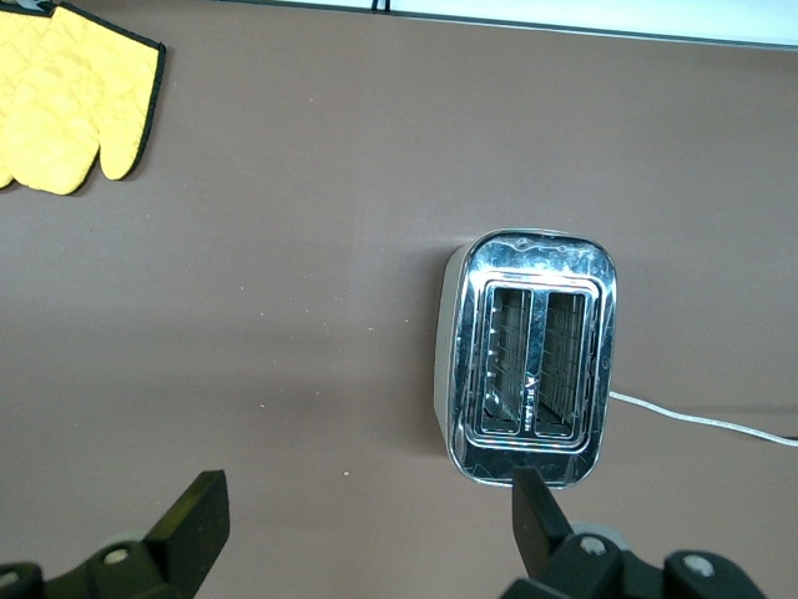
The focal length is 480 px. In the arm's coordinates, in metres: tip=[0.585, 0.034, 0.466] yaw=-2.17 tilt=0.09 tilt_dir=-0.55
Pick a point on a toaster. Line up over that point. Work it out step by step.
Toaster: at (529, 356)
Where the gripper would land: (392, 338)
Error right in the image ≈ 0.133 m
Error up in the image ≈ -0.002 m
Image right, in the arm's axes = (cos(yaw), sin(yaw)) = (cos(-2.17), sin(-2.17)) = (-0.564, -0.826)
Image up, in the arm's axes = (-sin(yaw), cos(yaw)) = (0.826, -0.564)
Move = error right · image right + error up · image up = 0.133 · (-0.564, -0.826) + (-0.002) · (0.826, -0.564) = (-0.077, -0.109) m
New position = tip + move = (0.585, 0.034) + (-0.077, -0.109) = (0.508, -0.075) m
Distance to move = √((-0.077)² + (-0.109)²) = 0.133 m
Already lined up (within 0.02 m)? 0.133 ≥ 0.02, so no
